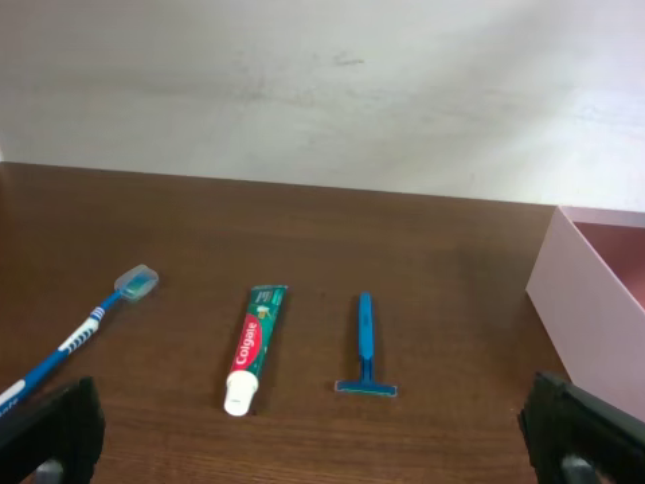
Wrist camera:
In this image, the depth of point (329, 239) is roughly 49.8 centimeters.
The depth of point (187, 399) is 29.6 centimeters.
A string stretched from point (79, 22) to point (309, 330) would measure 49.3 centimeters.
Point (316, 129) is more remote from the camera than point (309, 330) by 22.5 centimeters.
